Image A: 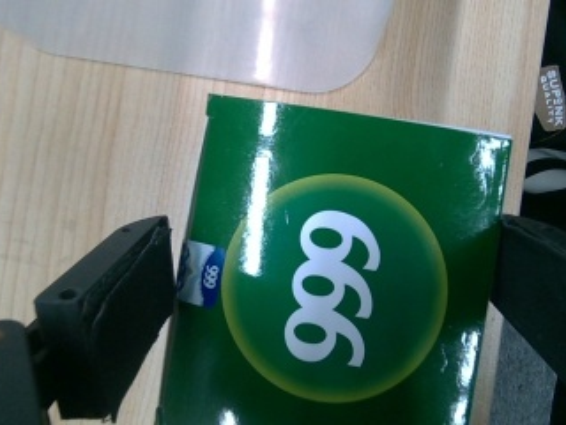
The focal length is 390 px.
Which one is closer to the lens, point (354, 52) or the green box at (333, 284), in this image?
the green box at (333, 284)
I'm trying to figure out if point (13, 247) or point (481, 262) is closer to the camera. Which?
point (481, 262)
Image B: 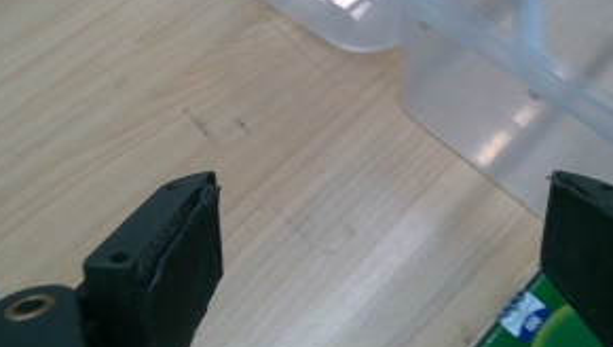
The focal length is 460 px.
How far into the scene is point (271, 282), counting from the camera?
248 millimetres
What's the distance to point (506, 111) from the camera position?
211 millimetres
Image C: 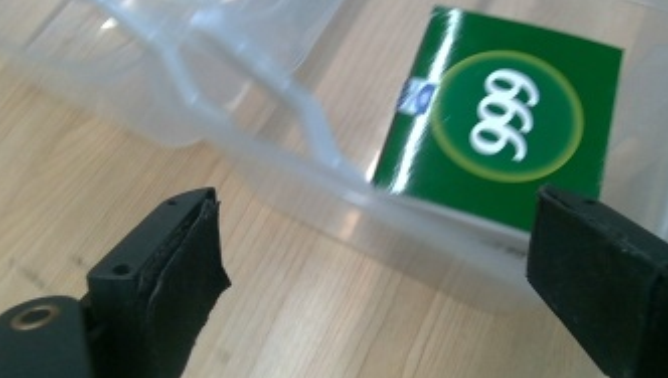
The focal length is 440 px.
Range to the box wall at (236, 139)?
254 millimetres
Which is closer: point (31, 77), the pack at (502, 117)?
the pack at (502, 117)
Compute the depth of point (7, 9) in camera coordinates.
326 millimetres
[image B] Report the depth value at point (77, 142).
310 millimetres
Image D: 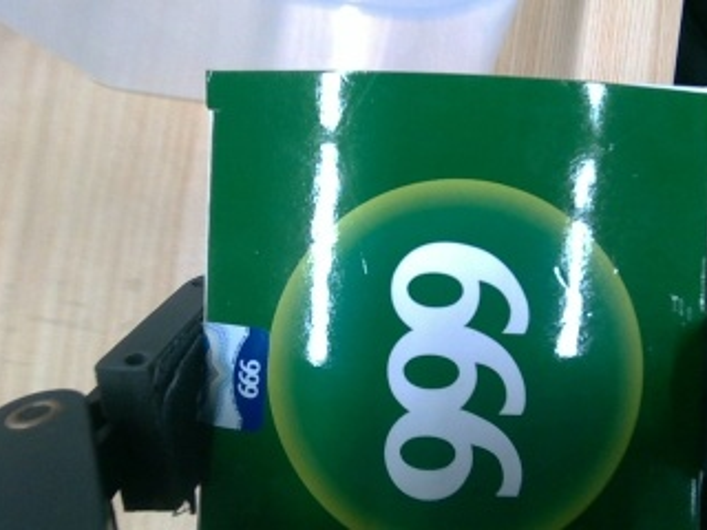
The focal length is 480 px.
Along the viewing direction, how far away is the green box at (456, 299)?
71 millimetres
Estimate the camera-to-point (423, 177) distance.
71 millimetres
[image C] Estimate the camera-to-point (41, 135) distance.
278 millimetres
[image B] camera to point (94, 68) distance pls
340 millimetres
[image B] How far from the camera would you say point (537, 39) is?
175 millimetres
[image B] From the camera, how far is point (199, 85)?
319 millimetres
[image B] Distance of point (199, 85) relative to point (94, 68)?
85 millimetres
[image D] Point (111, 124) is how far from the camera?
204 millimetres
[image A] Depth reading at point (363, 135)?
91 millimetres
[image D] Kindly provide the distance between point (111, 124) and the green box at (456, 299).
187 millimetres
